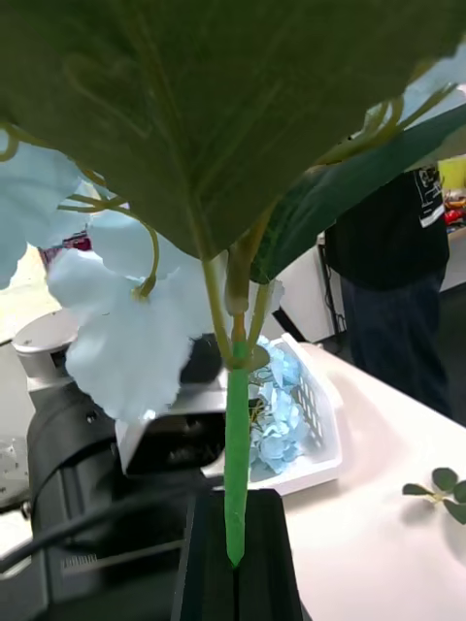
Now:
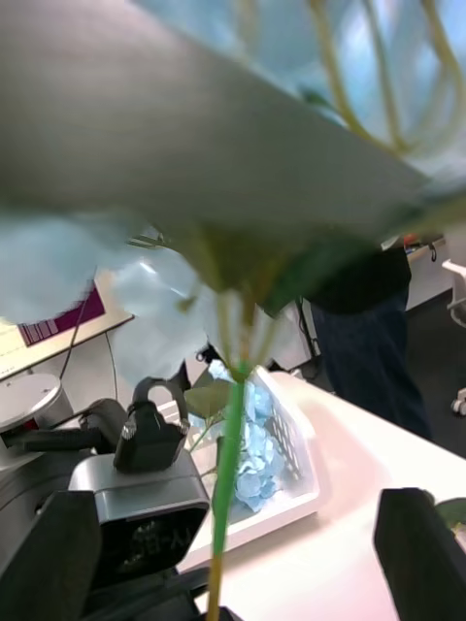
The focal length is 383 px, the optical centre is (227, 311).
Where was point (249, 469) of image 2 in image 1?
[273, 432]
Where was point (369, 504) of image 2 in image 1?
[389, 476]
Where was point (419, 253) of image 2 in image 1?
[460, 233]
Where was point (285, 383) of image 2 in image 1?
[314, 354]
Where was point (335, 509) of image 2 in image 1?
[355, 478]
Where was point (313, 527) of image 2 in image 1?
[330, 492]
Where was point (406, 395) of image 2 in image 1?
[432, 376]
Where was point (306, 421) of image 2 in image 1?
[334, 391]
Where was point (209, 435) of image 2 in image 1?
hidden
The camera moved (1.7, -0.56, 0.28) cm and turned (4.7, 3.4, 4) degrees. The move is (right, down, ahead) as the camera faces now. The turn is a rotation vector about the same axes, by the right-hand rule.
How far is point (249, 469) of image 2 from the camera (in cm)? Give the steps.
In image 1: (273, 432)
Lens distortion: small
Without the rotation = (273, 432) rotated by (-4.7, -3.4, -4) degrees = (261, 464)
Parallax in x = 261 - 249 = 12 px
Pixels from centre = 261 - 227 = 34 px
Depth = (focal length · move right - pixels from centre · move ahead) / parallax = (383 · 1.7 - 34 · 0.28) / 12 = (651.1 - 9.52) / 12 = 641.58 / 12 = 53.5 cm
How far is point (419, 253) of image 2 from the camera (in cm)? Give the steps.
In image 1: (460, 233)
Lens distortion: small
Without the rotation = (460, 233) rotated by (-4.7, -3.4, -4) degrees = (422, 253)
Parallax in x = 422 - 419 = 3 px, too small to triangulate
Depth by eye ≈ 170.1 cm
